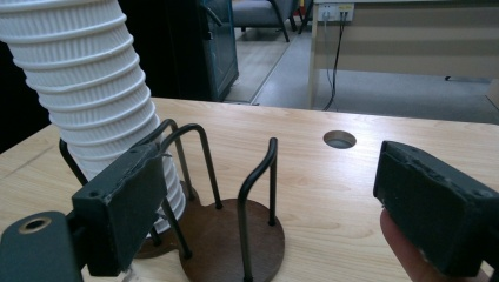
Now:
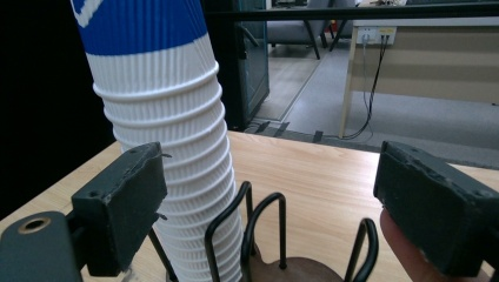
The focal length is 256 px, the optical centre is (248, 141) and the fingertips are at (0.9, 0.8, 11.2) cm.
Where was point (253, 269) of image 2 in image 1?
[191, 211]
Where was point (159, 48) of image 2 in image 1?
out of view
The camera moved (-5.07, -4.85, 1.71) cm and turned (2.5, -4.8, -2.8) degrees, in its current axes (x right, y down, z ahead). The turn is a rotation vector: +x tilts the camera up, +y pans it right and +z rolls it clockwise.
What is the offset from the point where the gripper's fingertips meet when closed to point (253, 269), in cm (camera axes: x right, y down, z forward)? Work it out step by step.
Same point in image 1: (191, 211)
Lens distortion: small
Corrected for the turn = (191, 211) rotated by (-2.5, 4.8, 2.8) degrees = (209, 220)
Disparity in y = 220 − 269 = -49 px
Pixels from centre = 220 − 141 = 79 px
Depth = (focal length × move down − pixels from centre × move ahead) / disparity = (256 × (-4.85) − 79 × 1.71) / (-49) = (-1241.6 − 135.09) / (-49) = -1376.69 / (-49) = 28.1 cm
Right of the camera = (x − centre x) × depth / focal length = (253 − 248) × 28.1 / 256 = 0.5 cm
Down from the camera = (y − centre y) × depth / focal length = (269 − 141) × 28.1 / 256 = 14.1 cm
Offset = (right, down, depth) − fingertips = (0.5, 14.1, 28.1) − (0.9, 0.8, 11.2) = (-0.4, 13.3, 16.9) cm
Between the fingers? no
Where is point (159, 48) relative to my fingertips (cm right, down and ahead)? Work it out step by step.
Same point in image 1: out of view, so can't triangulate
Depth ≈ 13.1 cm
Right of the camera = (x − centre x) × depth / focal length = (159 − 248) × 13.1 / 256 = -4.6 cm
Down from the camera = (y − centre y) × depth / focal length = (48 − 141) × 13.1 / 256 = -4.8 cm
Offset = (right, down, depth) − fingertips = (-4.6, -4.8, 13.1) − (0.9, 0.8, 11.2) = (-5.5, -5.6, 1.9) cm
Between the fingers? no
